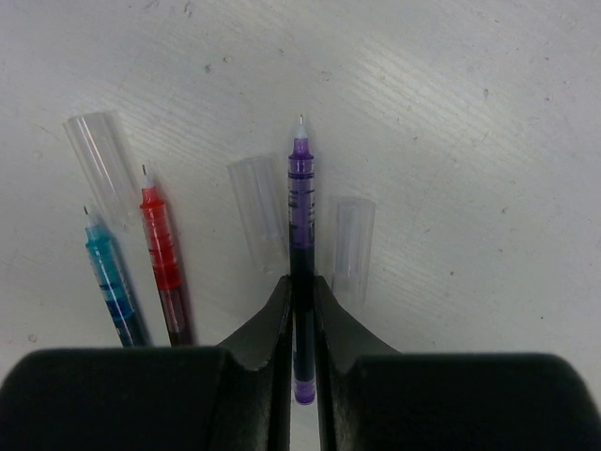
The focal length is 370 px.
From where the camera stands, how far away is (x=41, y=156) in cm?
13.5

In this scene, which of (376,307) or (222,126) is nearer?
(222,126)

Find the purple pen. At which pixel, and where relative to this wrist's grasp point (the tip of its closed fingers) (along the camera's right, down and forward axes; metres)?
(300,216), offset (-0.001, -0.023, -0.017)

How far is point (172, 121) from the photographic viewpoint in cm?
13.0

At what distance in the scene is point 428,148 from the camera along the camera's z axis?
0.13 metres

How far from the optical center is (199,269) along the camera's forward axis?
5.90 inches

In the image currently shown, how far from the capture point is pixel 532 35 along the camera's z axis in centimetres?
11.8

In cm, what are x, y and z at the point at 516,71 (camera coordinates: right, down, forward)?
(7.0, -5.3, 12.2)

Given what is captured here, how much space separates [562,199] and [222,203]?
12.8 centimetres

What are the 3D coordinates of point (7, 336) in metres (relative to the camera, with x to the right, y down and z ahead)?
(-0.135, 0.047, 0.164)

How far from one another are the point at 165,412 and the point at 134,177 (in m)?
0.12

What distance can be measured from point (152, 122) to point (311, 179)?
0.196ft

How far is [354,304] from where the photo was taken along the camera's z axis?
6.08 inches

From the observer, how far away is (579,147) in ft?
0.43

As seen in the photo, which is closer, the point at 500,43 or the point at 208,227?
the point at 500,43

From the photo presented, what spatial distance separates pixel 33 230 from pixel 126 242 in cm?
3.7

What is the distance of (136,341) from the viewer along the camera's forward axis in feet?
0.51

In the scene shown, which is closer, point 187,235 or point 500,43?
point 500,43
